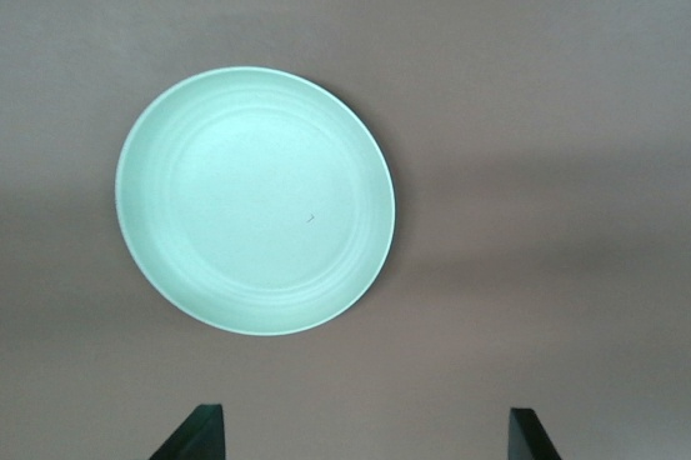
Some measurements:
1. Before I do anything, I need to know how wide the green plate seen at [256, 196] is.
0.225 m.
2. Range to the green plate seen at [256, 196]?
0.416 m.
